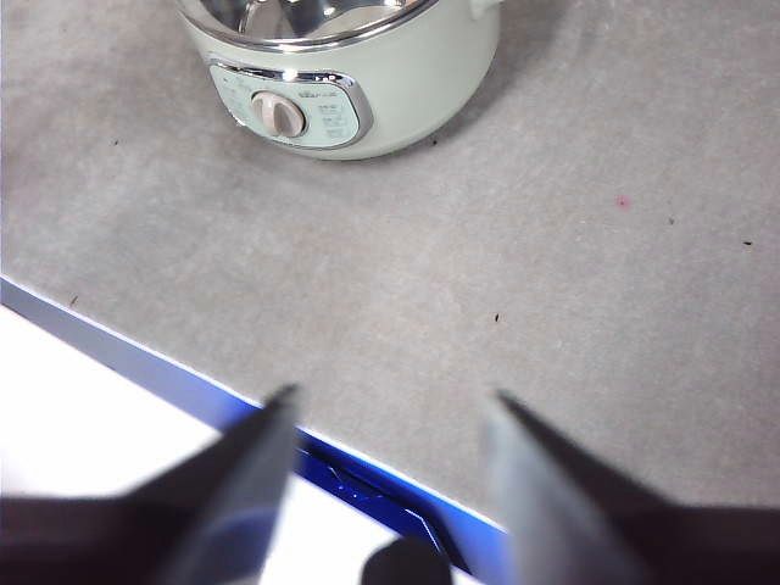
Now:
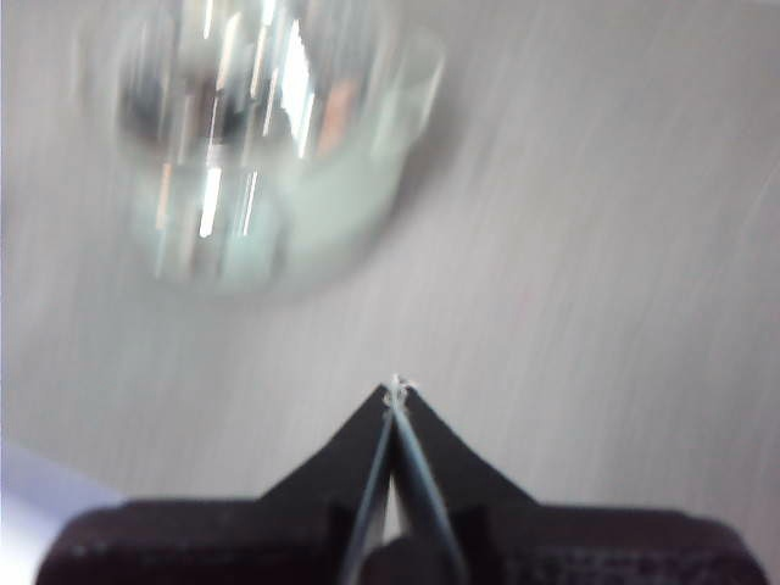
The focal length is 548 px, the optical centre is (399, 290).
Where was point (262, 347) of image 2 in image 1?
[349, 228]
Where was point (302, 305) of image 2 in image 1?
[389, 185]
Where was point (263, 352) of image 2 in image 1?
[350, 233]
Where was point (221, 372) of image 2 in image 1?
[309, 252]
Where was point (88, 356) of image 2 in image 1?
[182, 235]
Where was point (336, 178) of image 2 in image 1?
[429, 34]
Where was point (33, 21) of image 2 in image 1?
out of view
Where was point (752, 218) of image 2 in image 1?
out of view
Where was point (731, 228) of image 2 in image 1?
out of view
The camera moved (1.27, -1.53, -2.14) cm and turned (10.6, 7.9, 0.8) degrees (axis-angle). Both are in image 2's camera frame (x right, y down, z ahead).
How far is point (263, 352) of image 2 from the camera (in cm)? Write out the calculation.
In image 1: (350, 233)
Lens distortion: small
With the camera's turn undone = (350, 233) rotated by (-10.6, -7.9, -0.8) degrees = (272, 336)
Parallax in y = 336 − 352 = -16 px
Pixels from centre = 336 − 290 = 46 px
Depth = (focal length × move down − pixels from centre × move ahead) / parallax = (548 × (-1.53) − 46 × (-2.14)) / (-16) = (-838.44 − (-98.44)) / (-16) = -740 / (-16) = 46.2 cm
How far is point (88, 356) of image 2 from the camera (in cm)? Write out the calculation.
In image 1: (182, 235)
Lens distortion: small
With the camera's turn undone = (182, 235) rotated by (-10.6, -7.9, -0.8) degrees = (89, 340)
Parallax in y = 340 − 356 = -16 px
Pixels from centre = 340 − 290 = 50 px
Depth = (focal length × move down − pixels from centre × move ahead) / parallax = (548 × (-1.53) − 50 × (-2.14)) / (-16) = (-838.44 − (-107)) / (-16) = -731.44 / (-16) = 45.7 cm
